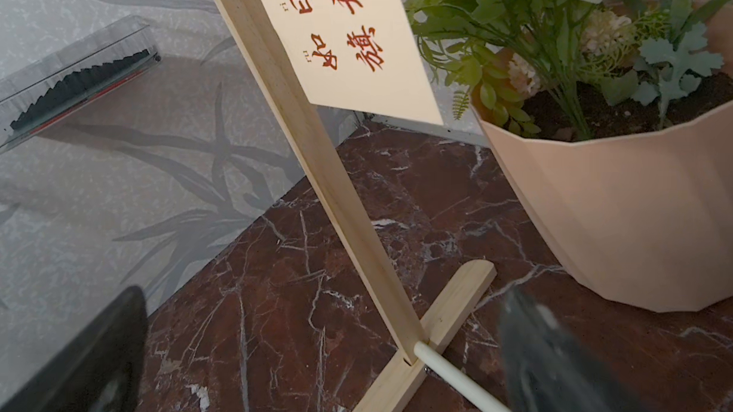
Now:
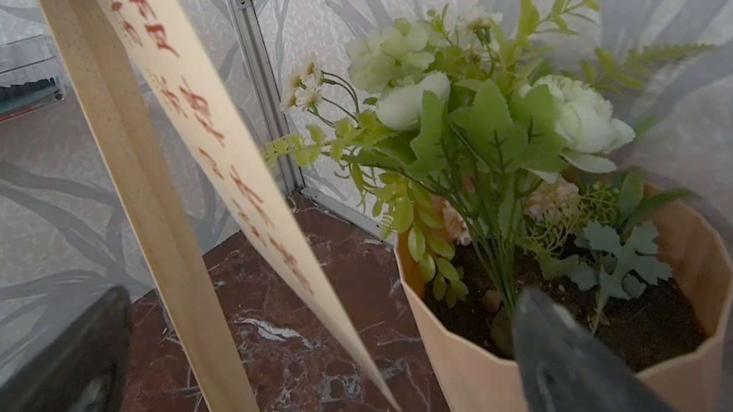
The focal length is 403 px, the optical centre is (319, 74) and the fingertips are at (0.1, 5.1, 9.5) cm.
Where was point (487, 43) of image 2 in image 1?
out of view
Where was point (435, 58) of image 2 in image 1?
out of view
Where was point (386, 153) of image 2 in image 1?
[451, 6]
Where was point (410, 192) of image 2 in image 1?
[476, 55]
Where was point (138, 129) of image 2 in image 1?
[257, 15]
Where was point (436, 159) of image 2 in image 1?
[494, 4]
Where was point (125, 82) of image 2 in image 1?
out of view
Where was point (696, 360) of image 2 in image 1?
out of view
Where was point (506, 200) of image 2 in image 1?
[562, 33]
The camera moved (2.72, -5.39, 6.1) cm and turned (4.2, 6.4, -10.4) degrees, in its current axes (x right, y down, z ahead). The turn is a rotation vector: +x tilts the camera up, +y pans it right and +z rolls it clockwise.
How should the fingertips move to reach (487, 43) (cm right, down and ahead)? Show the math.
Match in image 1: out of view, so can't triangulate
Estimated depth ≈ 26.6 cm
Right of the camera = (x - centre x) * depth / focal length = (487 - 319) * 26.6 / 403 = 11.1 cm
Down from the camera = (y - centre y) * depth / focal length = (43 - 74) * 26.6 / 403 = -2.0 cm
From the fingertips = (right, down, depth) - fingertips = (11.1, -2.0, 26.6) - (0.1, 5.1, 9.5) = (11.0, -7.1, 17.1) cm
Between the fingers? no
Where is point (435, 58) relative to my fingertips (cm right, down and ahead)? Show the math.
Match in image 1: out of view, so can't triangulate
Estimated depth ≈ 28.4 cm
Right of the camera = (x - centre x) * depth / focal length = (435 - 319) * 28.4 / 403 = 8.2 cm
Down from the camera = (y - centre y) * depth / focal length = (58 - 74) * 28.4 / 403 = -1.1 cm
From the fingertips = (right, down, depth) - fingertips = (8.2, -1.1, 28.4) - (0.1, 5.1, 9.5) = (8.1, -6.2, 18.9) cm
Between the fingers? no
